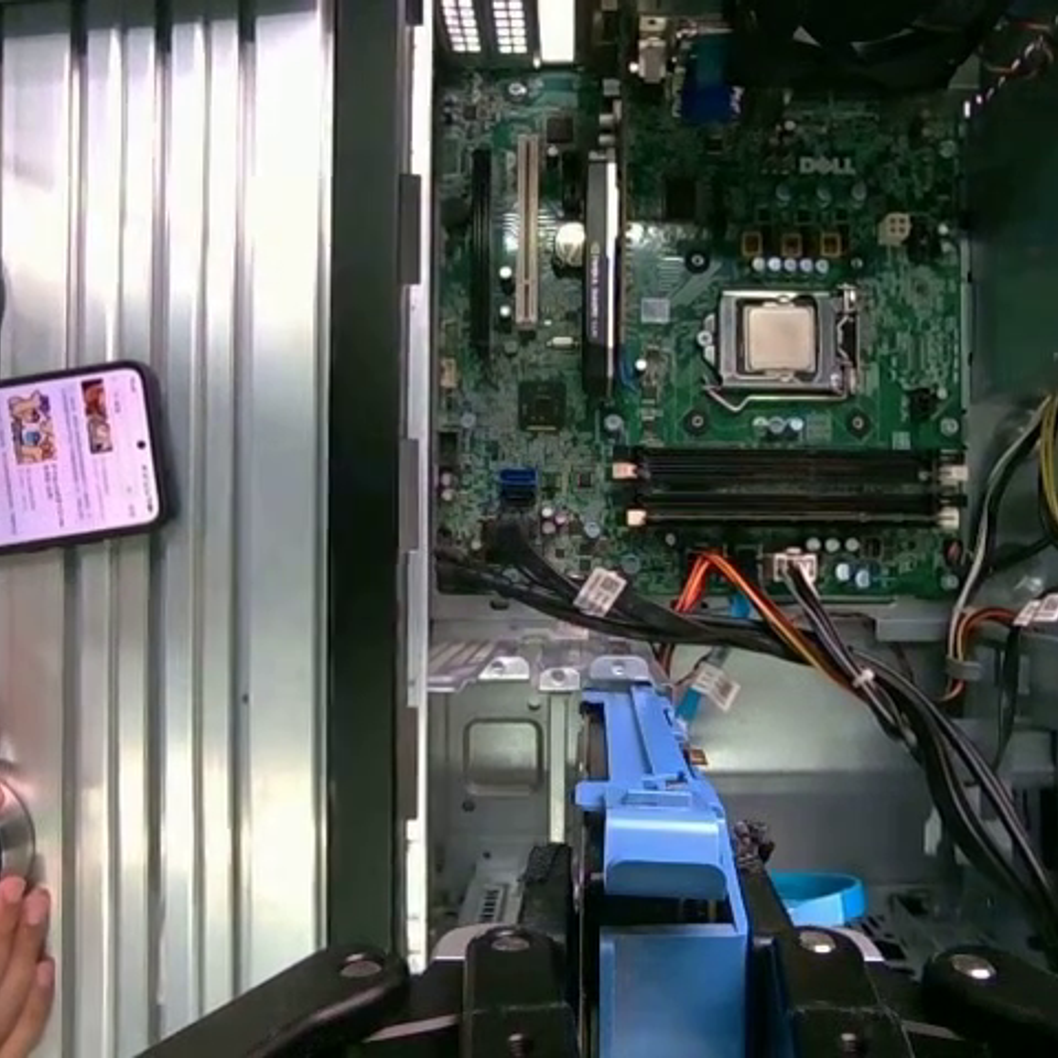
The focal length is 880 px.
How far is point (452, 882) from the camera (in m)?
0.40
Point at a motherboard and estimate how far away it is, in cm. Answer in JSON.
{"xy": [699, 281], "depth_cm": 40.3}
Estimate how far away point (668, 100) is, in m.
0.40
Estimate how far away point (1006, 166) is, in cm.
38.3
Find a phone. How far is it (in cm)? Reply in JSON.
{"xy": [42, 461], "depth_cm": 39.8}
